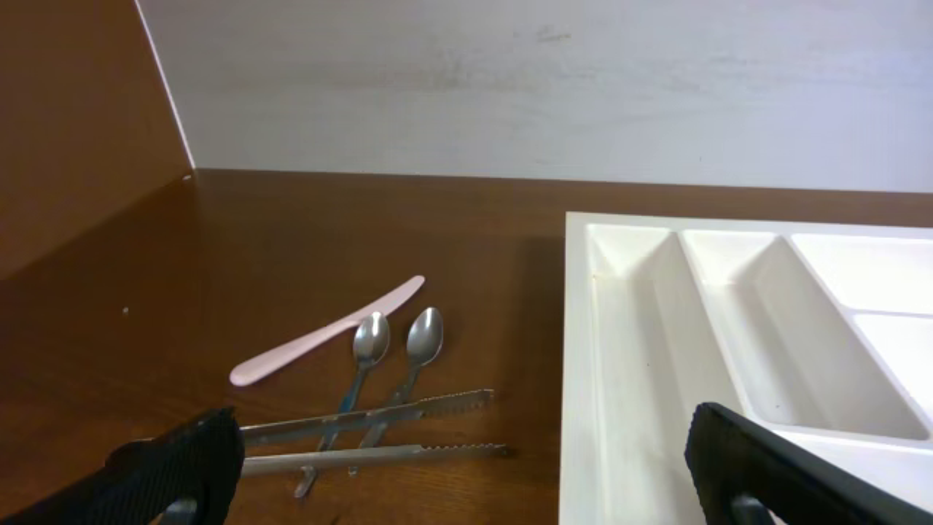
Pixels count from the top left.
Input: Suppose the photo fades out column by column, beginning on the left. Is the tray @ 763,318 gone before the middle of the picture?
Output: no
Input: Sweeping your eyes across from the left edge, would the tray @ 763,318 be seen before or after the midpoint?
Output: after
